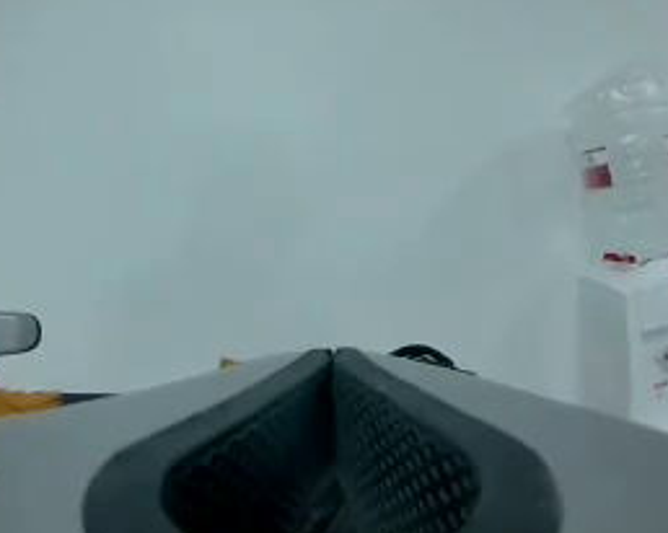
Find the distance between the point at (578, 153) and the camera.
91.7 centimetres

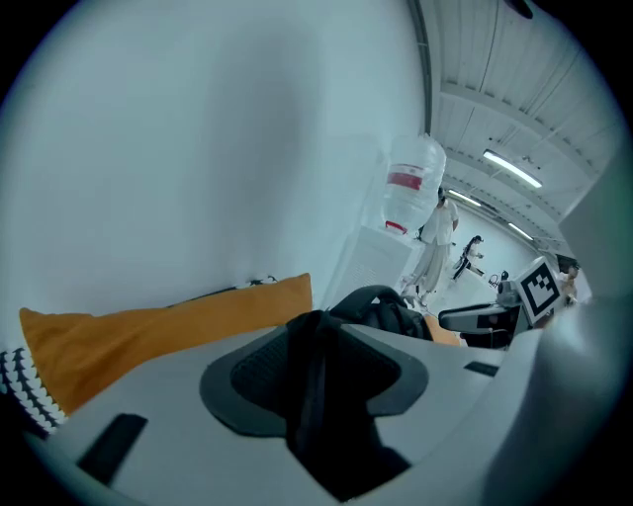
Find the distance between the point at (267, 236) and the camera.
38.0 centimetres

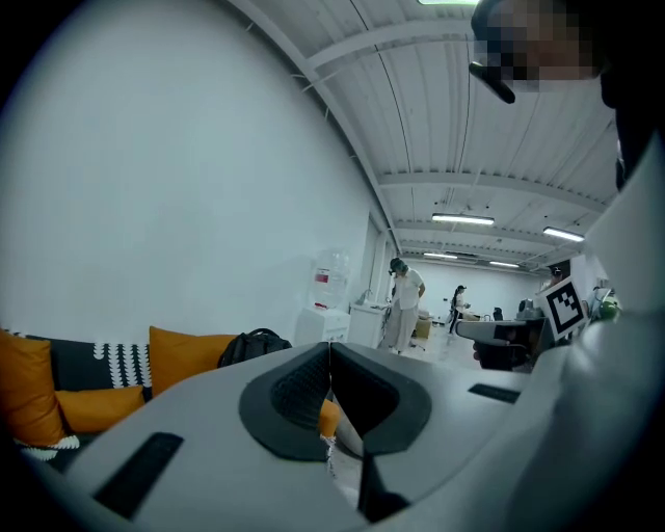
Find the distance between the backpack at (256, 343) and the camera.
57.8 centimetres

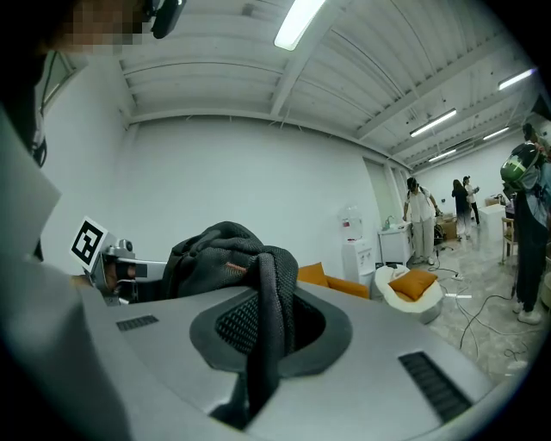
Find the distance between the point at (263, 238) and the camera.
140.1 centimetres

